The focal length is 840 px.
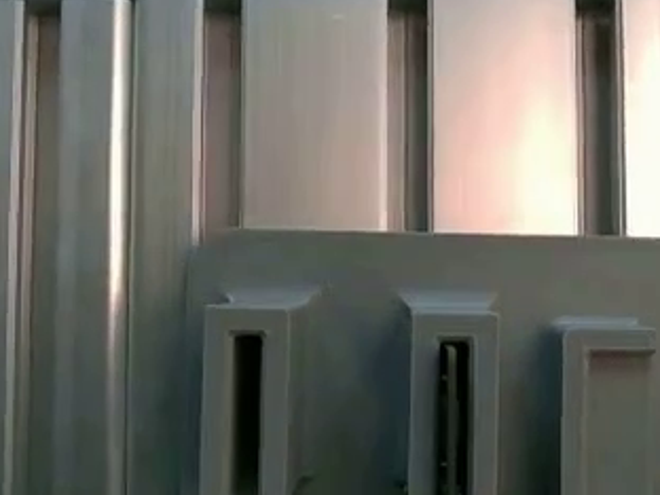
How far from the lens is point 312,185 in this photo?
174mm

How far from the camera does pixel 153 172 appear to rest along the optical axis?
0.176 meters

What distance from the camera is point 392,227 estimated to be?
17.4 centimetres

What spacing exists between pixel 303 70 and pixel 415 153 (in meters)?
0.029

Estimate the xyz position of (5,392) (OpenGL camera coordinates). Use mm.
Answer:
(-68, -30, -177)

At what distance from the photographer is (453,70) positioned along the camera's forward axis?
17.4 cm

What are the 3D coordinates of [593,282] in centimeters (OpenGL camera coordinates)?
(5.2, -0.7, -16.6)

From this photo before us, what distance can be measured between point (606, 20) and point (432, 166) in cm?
4.9

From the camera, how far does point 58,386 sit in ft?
0.580

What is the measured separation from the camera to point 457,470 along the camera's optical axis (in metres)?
0.148

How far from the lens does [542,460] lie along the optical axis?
166 millimetres

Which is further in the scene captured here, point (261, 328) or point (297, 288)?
point (297, 288)

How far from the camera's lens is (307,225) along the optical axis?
17.4cm

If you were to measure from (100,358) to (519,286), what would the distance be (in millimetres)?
87

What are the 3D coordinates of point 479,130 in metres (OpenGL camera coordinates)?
(0.031, 0.024, -0.173)

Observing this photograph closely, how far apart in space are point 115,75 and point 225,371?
0.229ft

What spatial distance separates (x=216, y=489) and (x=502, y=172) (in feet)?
0.275

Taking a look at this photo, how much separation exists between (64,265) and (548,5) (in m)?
0.115

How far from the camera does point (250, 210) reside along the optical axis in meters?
0.175

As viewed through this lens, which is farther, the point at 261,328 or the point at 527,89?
the point at 527,89
